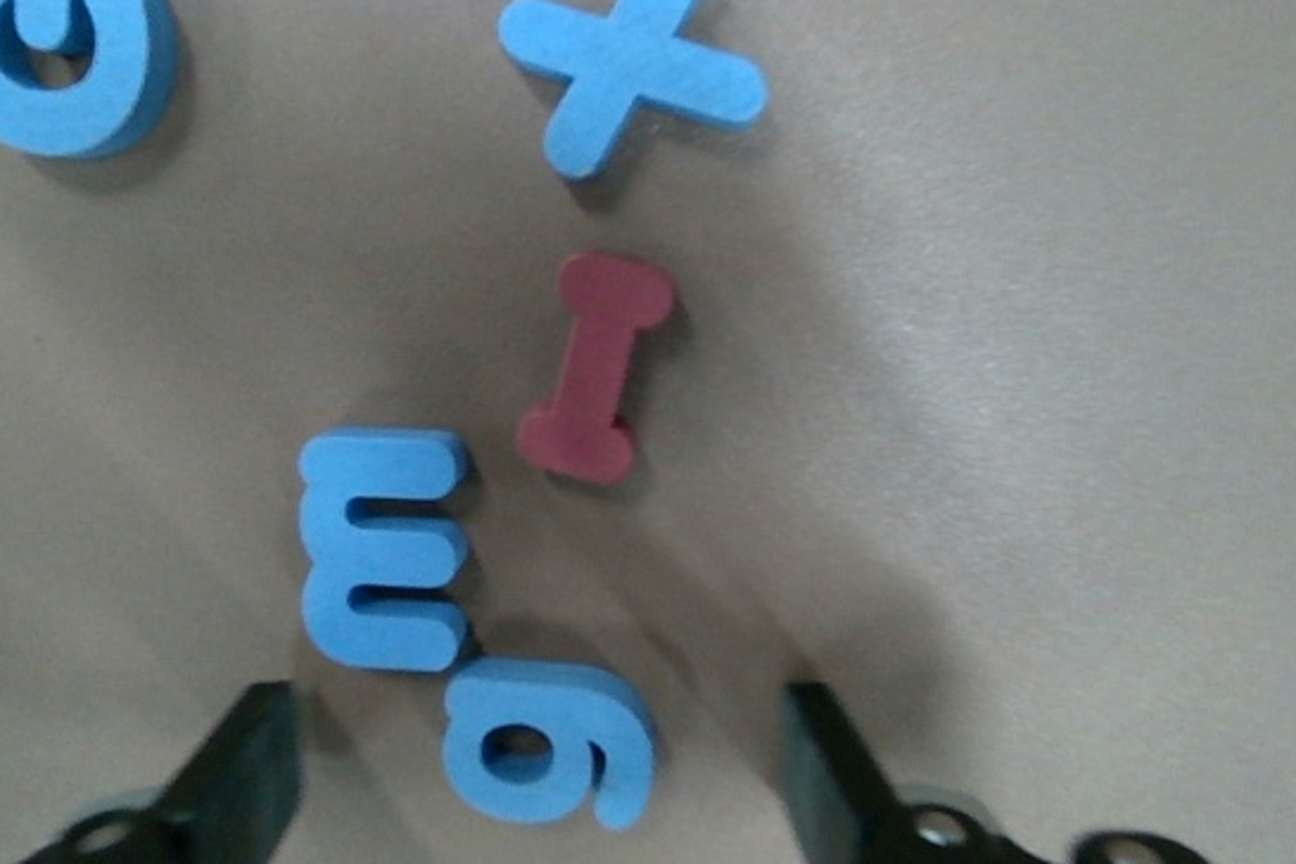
Looking at the small blue letter at pixel [587, 710], how wide is it? Roughly is fine. 3cm
For this image, determine the depth of the small blue letter at pixel [587, 710]. Roughly is fine. 14cm
what is distance of the blue cross-shaped letter at pixel [620, 58] to the camera
Roughly is fine. 13cm
